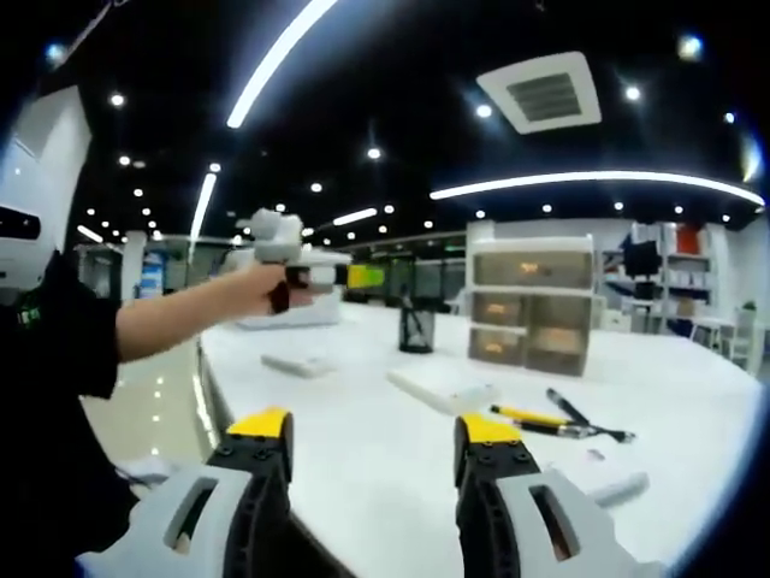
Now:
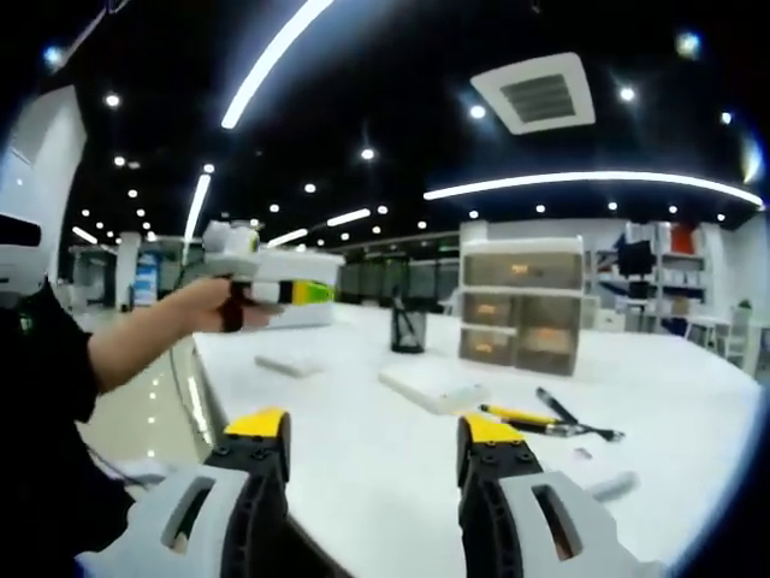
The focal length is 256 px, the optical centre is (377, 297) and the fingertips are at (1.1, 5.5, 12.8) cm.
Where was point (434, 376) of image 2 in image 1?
[444, 376]
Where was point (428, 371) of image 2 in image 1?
[438, 371]
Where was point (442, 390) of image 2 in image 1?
[452, 390]
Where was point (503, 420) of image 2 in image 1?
[515, 421]
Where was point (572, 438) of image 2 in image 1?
[584, 440]
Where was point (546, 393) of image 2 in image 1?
[557, 393]
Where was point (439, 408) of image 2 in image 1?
[450, 408]
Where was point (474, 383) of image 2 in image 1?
[485, 383]
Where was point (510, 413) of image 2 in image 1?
[522, 414]
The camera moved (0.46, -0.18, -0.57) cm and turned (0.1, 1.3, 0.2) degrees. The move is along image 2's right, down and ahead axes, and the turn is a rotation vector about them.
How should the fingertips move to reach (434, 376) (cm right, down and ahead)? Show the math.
Same point in image 1: (444, 376)
Lens distortion: small
With the camera's turn undone = (444, 376) rotated by (-0.1, -1.3, -0.2) degrees = (438, 376)
Parallax in x = 438 − 434 = 4 px, too small to triangulate
Depth ≈ 34.5 cm
Right of the camera ≈ 8.1 cm
Down from the camera ≈ 11.2 cm
From the fingertips = (right, down, depth) − fingertips = (8.1, 11.2, 34.5) − (1.1, 5.5, 12.8) = (7.0, 5.7, 21.7) cm
If I closed now, would that point be between the fingertips? no
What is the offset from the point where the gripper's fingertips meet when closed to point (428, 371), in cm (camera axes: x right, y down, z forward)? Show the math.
Same point in image 1: (438, 371)
Lens distortion: small
With the camera's turn undone = (438, 371) rotated by (-0.1, -1.3, -0.2) degrees = (432, 371)
Parallax in x = 432 − 428 = 4 px, too small to triangulate
Depth ≈ 37.3 cm
Right of the camera ≈ 7.8 cm
Down from the camera ≈ 11.3 cm
From the fingertips = (right, down, depth) − fingertips = (7.8, 11.3, 37.3) − (1.1, 5.5, 12.8) = (6.7, 5.8, 24.5) cm
If I closed now, would that point be between the fingertips? no
